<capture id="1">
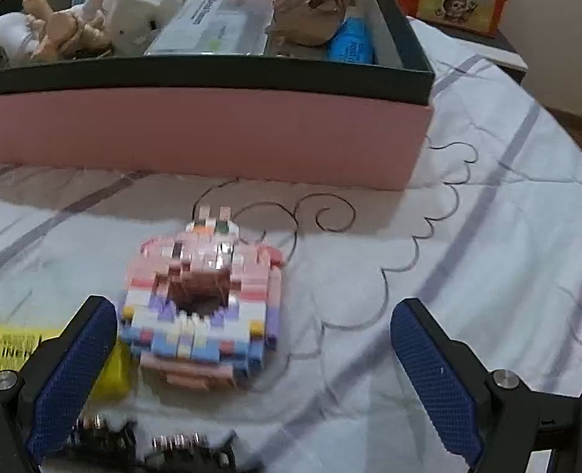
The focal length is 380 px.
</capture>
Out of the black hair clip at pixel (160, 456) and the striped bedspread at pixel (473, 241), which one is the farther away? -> The striped bedspread.
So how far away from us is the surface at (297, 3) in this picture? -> 20.1 cm.
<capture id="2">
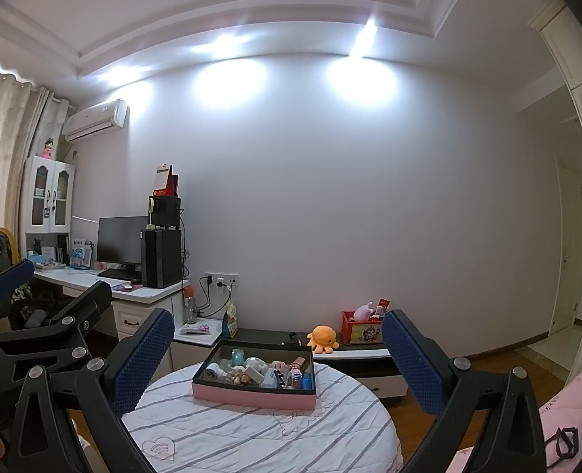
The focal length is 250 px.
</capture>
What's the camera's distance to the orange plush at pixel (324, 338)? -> 134.8 cm.
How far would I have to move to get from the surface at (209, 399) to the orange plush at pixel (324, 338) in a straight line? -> 99.4 cm.
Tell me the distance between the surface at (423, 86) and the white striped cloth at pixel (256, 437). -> 239.7 cm.
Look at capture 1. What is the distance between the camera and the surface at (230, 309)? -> 10.7 cm.
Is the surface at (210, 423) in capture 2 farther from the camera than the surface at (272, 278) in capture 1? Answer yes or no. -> Yes.
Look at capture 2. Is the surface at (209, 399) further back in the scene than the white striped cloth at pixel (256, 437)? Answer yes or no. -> Yes.
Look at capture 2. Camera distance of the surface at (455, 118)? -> 160.9 cm.
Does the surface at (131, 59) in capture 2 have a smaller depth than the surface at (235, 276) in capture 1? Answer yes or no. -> No.
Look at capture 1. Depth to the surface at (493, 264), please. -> 14.0 cm.
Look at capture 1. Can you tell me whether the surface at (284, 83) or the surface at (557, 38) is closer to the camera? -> The surface at (284, 83).
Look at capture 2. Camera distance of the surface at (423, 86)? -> 161.7 cm.
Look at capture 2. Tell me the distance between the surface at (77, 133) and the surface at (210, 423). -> 270.2 cm.
